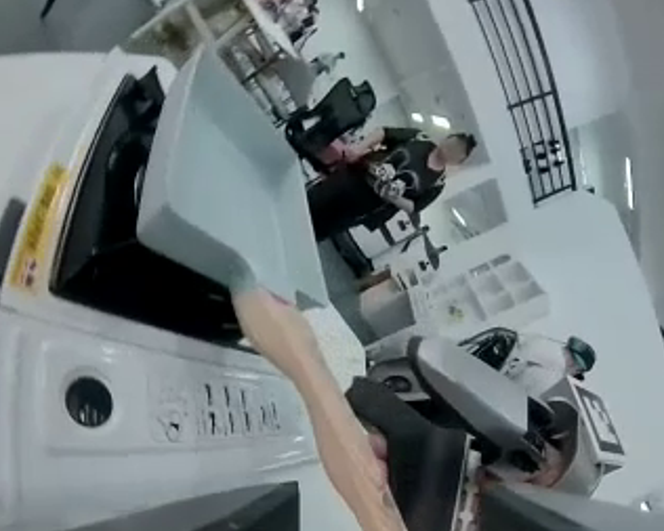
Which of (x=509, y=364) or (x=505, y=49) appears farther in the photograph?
(x=505, y=49)

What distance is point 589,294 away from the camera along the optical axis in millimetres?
2494

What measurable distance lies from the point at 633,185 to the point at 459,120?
10.049ft

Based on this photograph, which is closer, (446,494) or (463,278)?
(446,494)

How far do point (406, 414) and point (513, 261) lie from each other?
3.766m

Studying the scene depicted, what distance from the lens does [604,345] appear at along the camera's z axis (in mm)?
2055

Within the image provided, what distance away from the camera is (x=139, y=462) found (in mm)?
124

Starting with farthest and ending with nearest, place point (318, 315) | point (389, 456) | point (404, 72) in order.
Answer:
point (404, 72) → point (318, 315) → point (389, 456)

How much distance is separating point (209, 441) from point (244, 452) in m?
0.031

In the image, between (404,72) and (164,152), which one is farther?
(404,72)

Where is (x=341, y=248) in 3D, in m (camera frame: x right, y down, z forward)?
(0.110, -0.204, 3.843)

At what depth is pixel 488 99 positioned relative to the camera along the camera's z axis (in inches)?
146.56

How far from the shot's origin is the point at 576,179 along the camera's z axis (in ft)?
13.330

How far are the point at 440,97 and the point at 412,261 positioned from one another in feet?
7.990

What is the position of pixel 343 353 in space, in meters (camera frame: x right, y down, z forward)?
(0.020, 0.178, 0.626)

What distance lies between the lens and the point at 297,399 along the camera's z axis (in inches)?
10.32

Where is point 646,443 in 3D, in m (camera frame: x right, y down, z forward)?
(2.271, 1.243, 1.362)

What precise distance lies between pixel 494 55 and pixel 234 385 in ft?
15.710

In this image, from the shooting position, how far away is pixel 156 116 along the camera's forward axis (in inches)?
9.91

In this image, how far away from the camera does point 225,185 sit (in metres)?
0.280

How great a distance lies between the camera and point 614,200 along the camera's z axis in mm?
4104

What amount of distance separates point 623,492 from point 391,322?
9.044 feet

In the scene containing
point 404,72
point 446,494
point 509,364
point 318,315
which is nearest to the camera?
point 446,494
